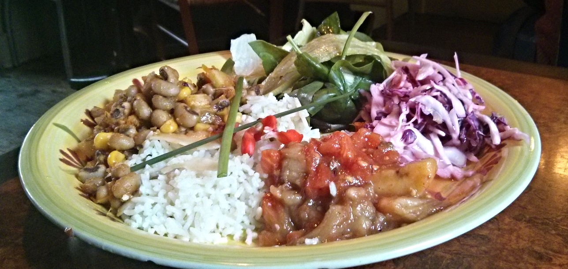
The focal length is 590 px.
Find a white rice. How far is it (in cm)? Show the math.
Pixel: (202, 186)
Edge pixels: (136, 227), (306, 123)
Size in pixels = √((306 - 136)² + (227 - 123)²) = 199 px
Actual size ≈ 9.7 cm
Depth = focal length × actual size / size in pixels = 590 × 9.7 / 199 = 28.8 cm
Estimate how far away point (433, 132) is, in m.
0.336
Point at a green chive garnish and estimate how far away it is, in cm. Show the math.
Pixel: (236, 130)
Edge pixels: (130, 169), (353, 89)
Size in pixels = √((353 - 130)² + (169 - 89)²) = 237 px
Actual size ≈ 11.6 cm
Depth = focal length × actual size / size in pixels = 590 × 11.6 / 237 = 28.9 cm
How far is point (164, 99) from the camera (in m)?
0.326
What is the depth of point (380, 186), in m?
0.272
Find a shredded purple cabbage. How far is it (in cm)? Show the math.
Pixel: (434, 116)
Edge pixels: (371, 87), (527, 139)
Size in pixels = √((527 - 371)² + (139 - 87)²) = 164 px
Actual size ≈ 9.4 cm
Depth = focal length × actual size / size in pixels = 590 × 9.4 / 164 = 33.8 cm
